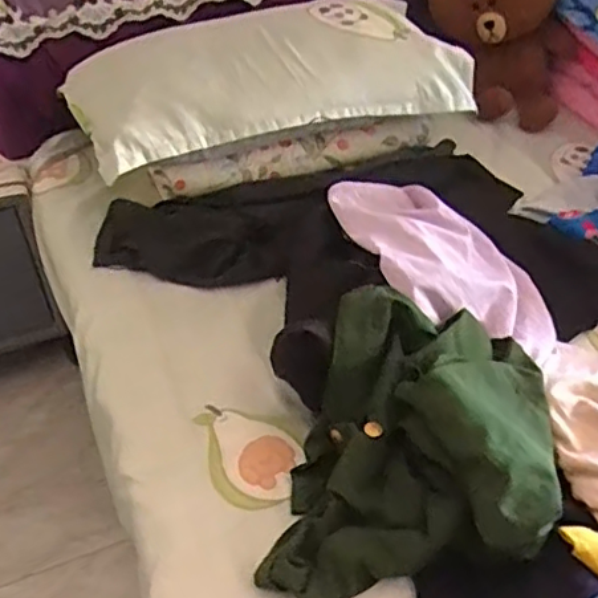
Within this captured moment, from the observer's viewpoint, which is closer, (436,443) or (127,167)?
(436,443)

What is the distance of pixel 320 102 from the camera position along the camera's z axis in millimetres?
1402

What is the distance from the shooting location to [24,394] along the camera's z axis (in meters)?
1.759

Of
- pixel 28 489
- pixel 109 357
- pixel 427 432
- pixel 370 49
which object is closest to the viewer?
pixel 427 432

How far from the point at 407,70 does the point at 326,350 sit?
2.276 feet

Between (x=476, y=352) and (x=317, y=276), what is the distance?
309 millimetres

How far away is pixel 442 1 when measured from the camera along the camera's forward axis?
1.676 metres

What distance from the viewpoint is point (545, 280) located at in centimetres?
131.8

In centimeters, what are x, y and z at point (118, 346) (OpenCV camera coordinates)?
(-29.4, 7.8, 121.5)

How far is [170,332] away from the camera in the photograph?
1221mm

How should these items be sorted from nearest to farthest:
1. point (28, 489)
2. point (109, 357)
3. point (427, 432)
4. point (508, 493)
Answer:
1. point (508, 493)
2. point (427, 432)
3. point (109, 357)
4. point (28, 489)

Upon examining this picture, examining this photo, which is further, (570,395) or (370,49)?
(370,49)

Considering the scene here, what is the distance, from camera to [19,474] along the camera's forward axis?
161.5cm

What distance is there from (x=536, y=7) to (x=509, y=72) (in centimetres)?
15.5

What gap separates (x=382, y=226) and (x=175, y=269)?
1.286 ft

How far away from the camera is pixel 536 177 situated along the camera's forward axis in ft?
4.924

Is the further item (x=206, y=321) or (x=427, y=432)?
(x=206, y=321)

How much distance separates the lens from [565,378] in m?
1.045

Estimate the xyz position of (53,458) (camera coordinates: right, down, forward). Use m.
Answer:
(-0.545, 0.354, 1.653)

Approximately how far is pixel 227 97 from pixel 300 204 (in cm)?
25.8

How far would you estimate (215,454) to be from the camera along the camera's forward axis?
1012 mm

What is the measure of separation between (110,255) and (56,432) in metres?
0.579

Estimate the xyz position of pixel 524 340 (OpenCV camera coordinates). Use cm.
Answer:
(32.6, 5.9, 106.2)
